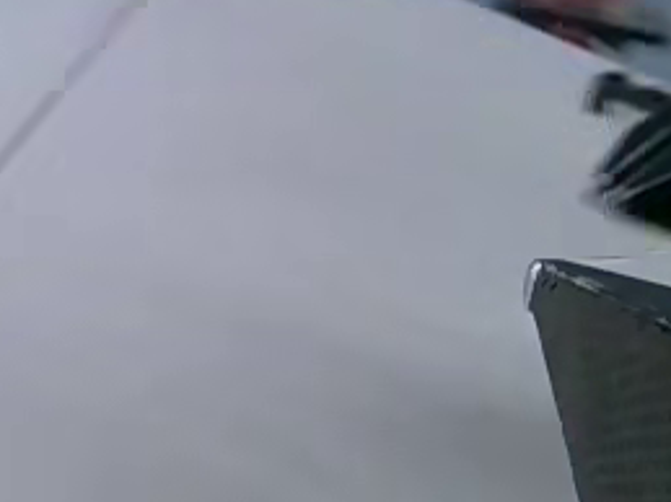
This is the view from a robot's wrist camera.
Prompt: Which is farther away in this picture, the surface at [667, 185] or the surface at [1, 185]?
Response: surface at [1, 185]

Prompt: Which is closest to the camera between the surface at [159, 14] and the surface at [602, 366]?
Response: surface at [602, 366]

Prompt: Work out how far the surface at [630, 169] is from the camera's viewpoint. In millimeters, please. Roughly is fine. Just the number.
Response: 249

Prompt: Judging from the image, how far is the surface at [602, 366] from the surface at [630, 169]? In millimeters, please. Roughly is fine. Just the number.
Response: 164

